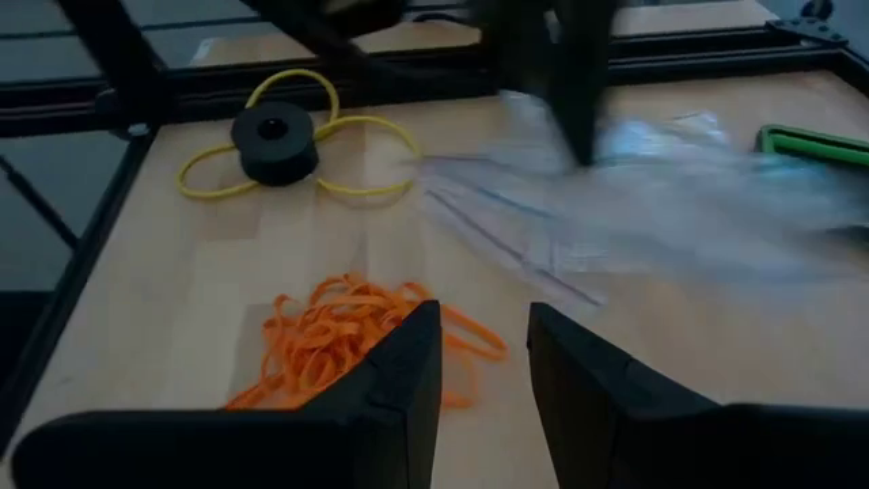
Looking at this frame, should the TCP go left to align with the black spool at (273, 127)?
yes
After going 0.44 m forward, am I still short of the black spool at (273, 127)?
no
